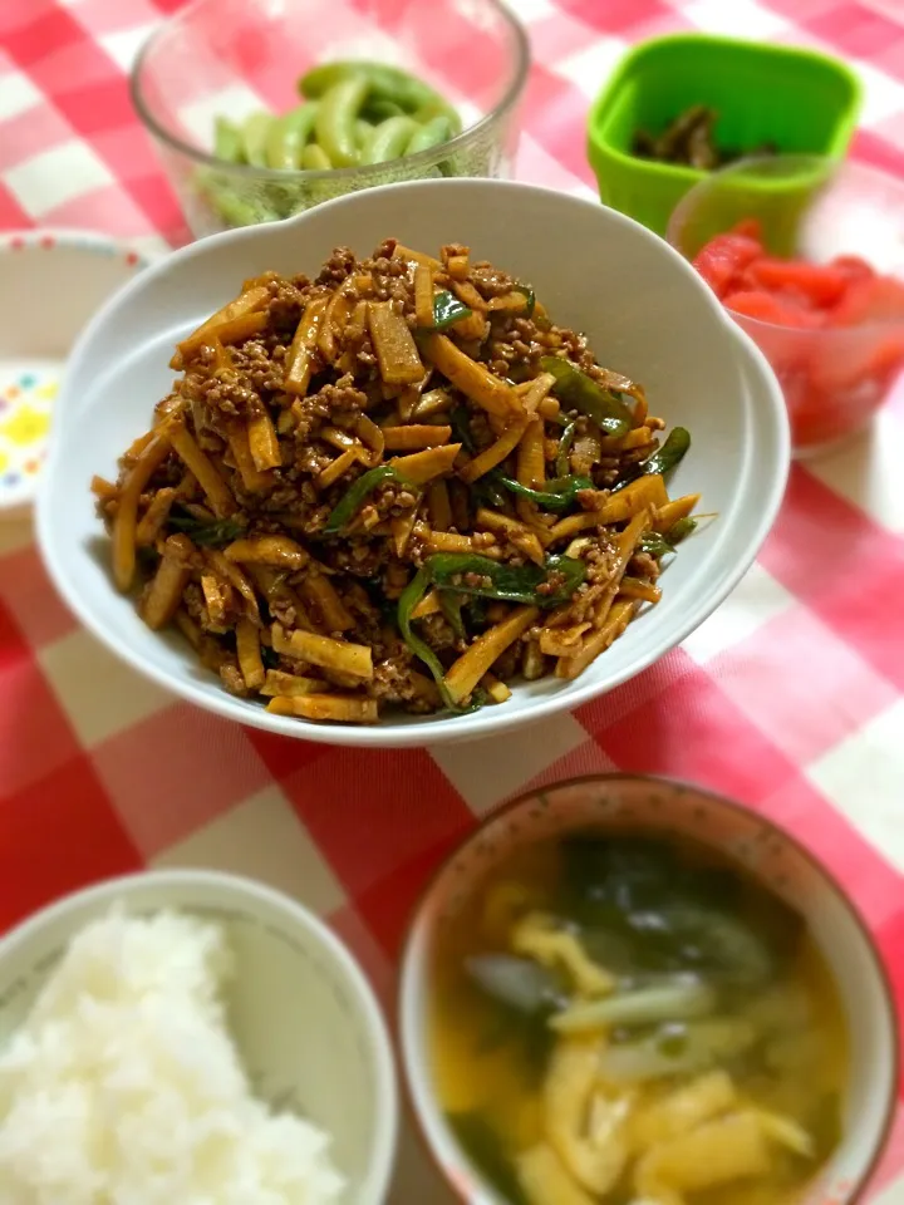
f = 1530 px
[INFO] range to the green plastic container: 53.7 cm.
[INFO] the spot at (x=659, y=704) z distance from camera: 40.7 cm.
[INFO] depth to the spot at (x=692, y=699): 40.9 cm.
